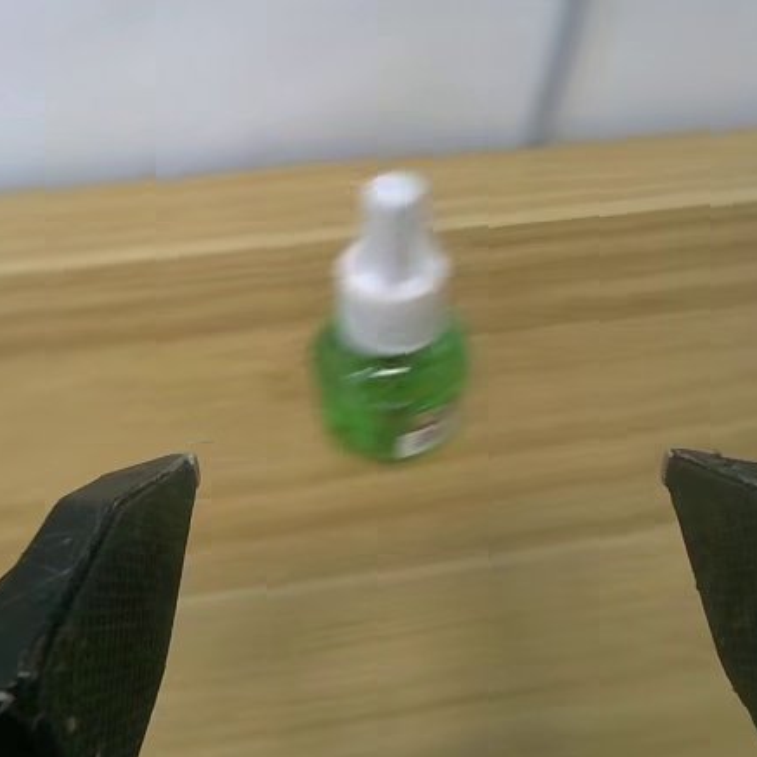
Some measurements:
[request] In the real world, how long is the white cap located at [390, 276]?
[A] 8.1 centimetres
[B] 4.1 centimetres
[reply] [B]
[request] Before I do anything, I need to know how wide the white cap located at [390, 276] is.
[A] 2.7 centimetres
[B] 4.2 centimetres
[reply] [A]
